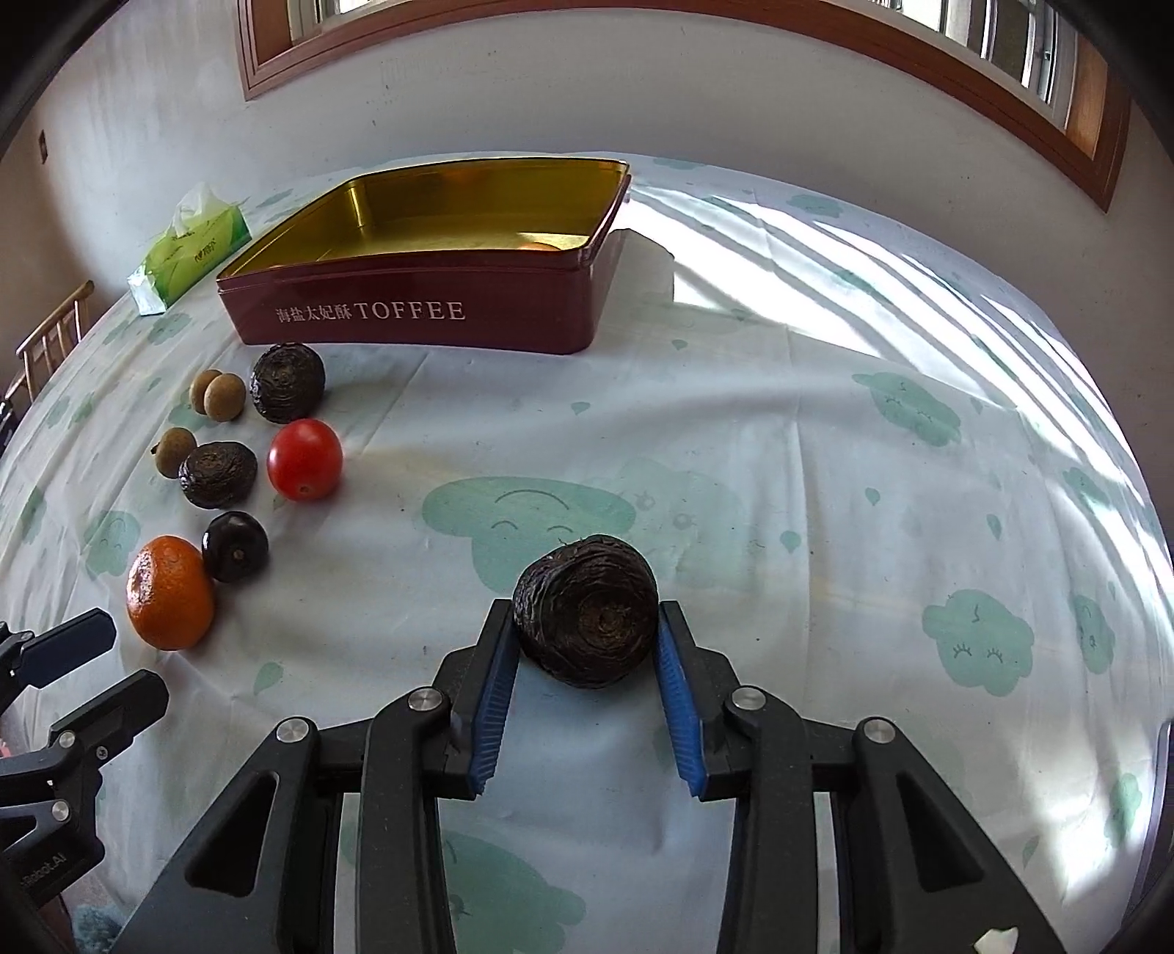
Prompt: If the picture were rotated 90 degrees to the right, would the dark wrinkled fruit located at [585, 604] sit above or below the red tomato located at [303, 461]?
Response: below

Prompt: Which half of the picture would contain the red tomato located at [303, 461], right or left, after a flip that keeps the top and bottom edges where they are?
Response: right

